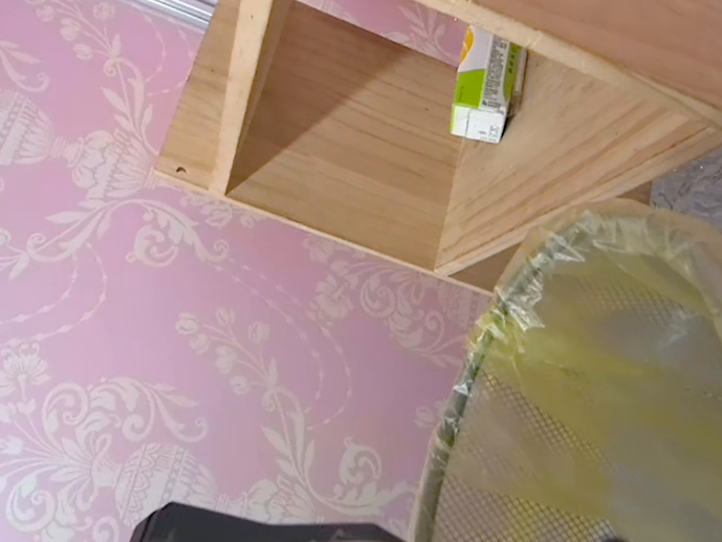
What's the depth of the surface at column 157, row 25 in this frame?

81.8 cm.

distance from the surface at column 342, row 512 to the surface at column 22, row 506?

31.2 cm.

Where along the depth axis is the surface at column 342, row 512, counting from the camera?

78.0 cm.

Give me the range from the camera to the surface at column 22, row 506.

70.3 cm.

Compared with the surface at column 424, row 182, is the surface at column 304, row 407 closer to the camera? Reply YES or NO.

NO.

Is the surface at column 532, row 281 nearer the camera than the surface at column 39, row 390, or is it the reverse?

The surface at column 532, row 281.

